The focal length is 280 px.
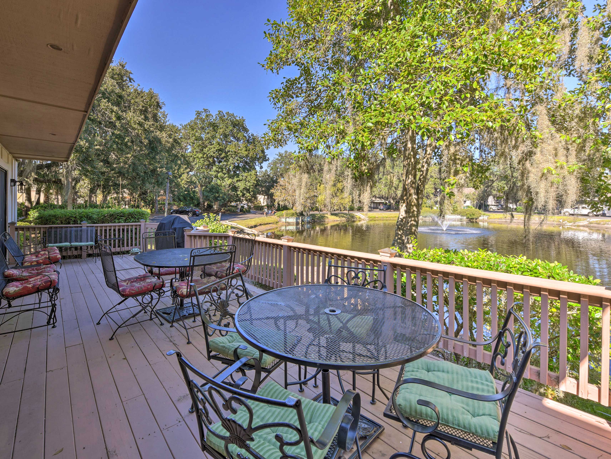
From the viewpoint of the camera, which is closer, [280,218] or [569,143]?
[569,143]

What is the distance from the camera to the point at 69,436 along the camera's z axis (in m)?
1.49

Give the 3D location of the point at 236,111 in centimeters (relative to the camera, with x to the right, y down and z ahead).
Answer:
(-747, -1260, 2949)

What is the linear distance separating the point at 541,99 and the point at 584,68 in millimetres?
582

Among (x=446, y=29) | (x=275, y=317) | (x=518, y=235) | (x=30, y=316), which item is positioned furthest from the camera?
(x=518, y=235)

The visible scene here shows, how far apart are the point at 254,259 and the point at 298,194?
14.9 feet

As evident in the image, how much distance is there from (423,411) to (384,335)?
13.3 inches

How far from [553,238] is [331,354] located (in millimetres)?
10137

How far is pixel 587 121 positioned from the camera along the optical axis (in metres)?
4.29

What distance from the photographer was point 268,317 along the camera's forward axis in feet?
5.16

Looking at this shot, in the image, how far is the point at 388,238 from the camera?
13.8 m

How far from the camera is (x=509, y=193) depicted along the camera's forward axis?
5750 millimetres

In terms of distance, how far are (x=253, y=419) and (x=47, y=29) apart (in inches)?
104

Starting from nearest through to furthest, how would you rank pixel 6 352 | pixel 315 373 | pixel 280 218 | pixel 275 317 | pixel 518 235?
pixel 275 317 → pixel 315 373 → pixel 6 352 → pixel 518 235 → pixel 280 218

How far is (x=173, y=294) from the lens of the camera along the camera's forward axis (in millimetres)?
2993

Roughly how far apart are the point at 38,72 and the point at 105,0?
1.40 m

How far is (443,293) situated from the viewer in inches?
97.7

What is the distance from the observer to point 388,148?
5904 mm

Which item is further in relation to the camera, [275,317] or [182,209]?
[182,209]

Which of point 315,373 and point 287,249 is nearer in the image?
point 315,373

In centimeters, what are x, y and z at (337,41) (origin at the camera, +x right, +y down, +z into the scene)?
(62, -376, 556)

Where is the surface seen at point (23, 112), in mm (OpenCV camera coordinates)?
(-3385, -1399, 3202)

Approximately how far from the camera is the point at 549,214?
4.73 meters
